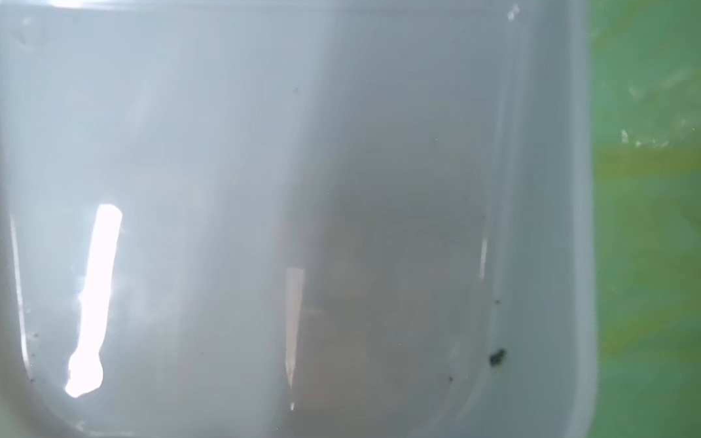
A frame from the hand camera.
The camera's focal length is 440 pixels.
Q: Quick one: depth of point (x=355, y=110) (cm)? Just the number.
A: 10.3
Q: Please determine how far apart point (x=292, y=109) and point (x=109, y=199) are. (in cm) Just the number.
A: 4.4
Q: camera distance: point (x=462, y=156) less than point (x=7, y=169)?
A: no
